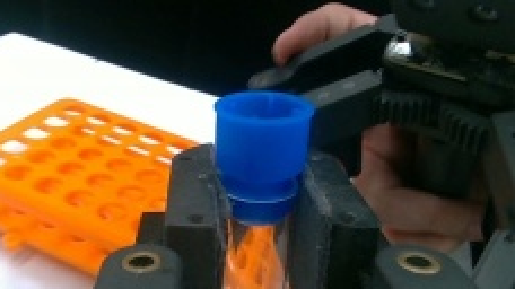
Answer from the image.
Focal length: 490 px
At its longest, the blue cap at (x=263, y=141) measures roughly 27 mm.
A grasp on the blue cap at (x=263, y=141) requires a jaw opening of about 17 mm.
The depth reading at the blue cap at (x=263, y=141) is 89 mm.
